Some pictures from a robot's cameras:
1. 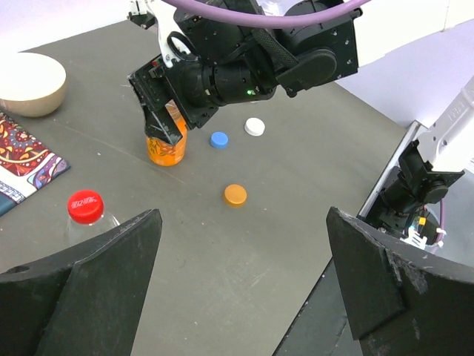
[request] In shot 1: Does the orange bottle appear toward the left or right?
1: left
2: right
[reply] 1: left
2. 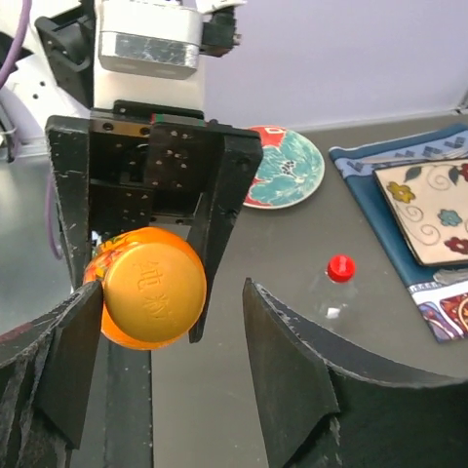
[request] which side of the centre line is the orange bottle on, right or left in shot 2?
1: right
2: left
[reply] 2: left
